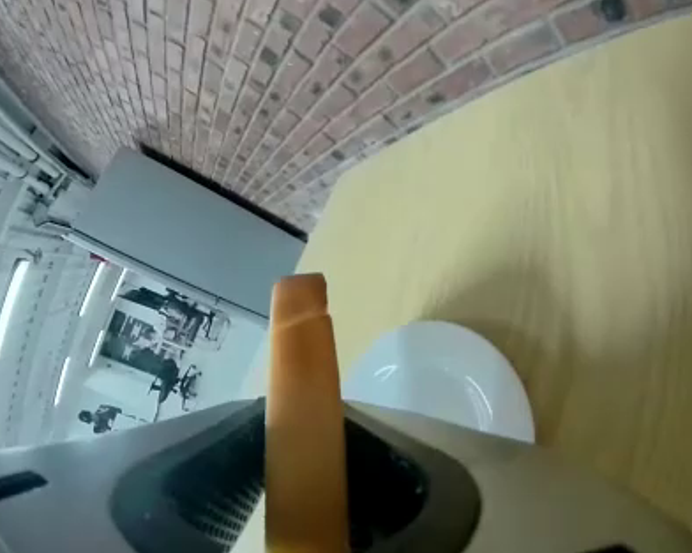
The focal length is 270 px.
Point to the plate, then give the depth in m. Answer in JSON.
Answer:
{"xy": [445, 378], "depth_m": 0.163}

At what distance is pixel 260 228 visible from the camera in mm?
1449

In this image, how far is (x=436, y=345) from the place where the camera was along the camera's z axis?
7.06 inches

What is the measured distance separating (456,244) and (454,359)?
99 mm

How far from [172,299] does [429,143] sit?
193.62 inches

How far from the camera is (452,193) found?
0.249m

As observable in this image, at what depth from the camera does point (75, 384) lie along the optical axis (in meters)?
3.497

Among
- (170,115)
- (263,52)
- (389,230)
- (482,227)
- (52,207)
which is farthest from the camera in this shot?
(52,207)

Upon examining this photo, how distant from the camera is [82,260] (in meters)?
3.355

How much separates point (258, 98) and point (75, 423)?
682.6 cm

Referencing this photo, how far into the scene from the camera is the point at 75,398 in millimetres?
3462

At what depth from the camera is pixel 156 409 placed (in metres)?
4.099

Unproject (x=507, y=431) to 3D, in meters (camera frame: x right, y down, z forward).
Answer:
(0.085, 0.077, 0.119)

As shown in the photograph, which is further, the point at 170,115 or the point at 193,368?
the point at 193,368

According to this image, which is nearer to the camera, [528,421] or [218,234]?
[528,421]

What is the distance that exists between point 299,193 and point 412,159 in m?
0.875

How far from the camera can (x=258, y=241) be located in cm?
144.1

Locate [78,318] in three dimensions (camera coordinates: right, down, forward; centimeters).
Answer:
(-510.0, 85.1, 358.0)

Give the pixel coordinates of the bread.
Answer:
(299, 361)
